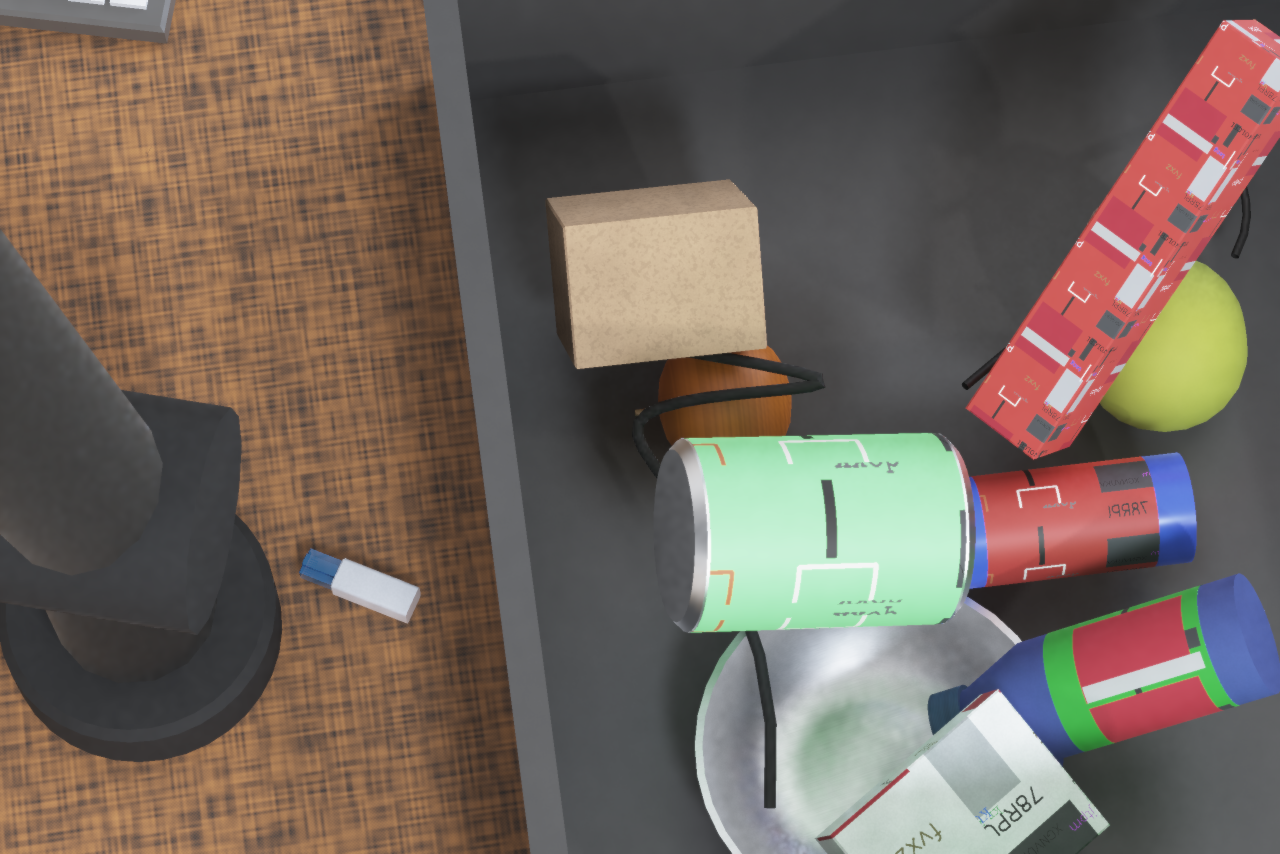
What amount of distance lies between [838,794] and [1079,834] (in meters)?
0.119

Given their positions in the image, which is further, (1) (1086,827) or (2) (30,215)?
(2) (30,215)

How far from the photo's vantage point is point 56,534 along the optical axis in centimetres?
127.3

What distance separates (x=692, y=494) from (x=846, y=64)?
1.042 ft

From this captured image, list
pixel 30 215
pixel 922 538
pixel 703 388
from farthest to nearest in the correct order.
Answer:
pixel 30 215 → pixel 703 388 → pixel 922 538

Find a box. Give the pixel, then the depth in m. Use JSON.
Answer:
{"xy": [972, 795], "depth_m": 1.397}

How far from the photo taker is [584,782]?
1.489m

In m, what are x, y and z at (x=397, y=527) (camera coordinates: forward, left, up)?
(1.535, 0.102, -0.042)

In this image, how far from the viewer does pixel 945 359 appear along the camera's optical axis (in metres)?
1.559

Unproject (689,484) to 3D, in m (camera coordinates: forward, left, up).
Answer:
(1.367, -0.019, -0.022)

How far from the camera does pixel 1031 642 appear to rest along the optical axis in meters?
1.430

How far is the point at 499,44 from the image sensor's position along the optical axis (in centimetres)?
156.3

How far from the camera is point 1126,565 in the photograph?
57.70 inches

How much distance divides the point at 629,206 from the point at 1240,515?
0.950ft

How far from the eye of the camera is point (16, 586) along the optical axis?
53.25 inches

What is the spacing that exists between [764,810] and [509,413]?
0.196 metres

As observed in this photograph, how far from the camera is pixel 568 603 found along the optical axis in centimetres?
151.8

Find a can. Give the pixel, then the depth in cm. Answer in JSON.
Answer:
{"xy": [813, 531], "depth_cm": 136.7}

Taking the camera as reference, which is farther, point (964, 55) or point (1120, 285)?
point (964, 55)
